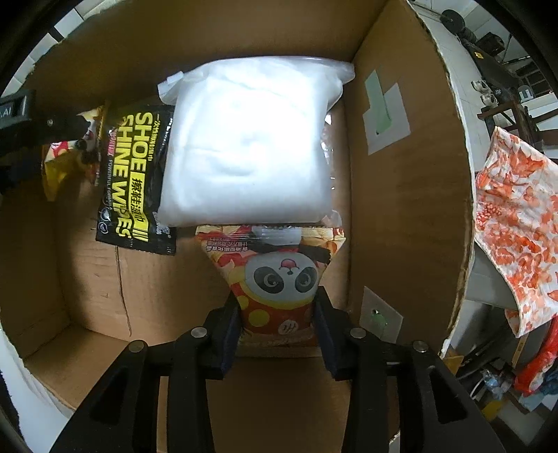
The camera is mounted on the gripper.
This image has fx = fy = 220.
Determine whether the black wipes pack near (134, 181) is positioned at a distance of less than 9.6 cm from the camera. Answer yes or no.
No.
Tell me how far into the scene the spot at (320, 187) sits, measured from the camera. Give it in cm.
9
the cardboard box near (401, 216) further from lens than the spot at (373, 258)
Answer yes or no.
No.
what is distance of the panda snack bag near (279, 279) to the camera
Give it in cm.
10
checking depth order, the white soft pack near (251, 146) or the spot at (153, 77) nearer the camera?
white soft pack near (251, 146)
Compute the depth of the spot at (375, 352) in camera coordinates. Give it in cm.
6
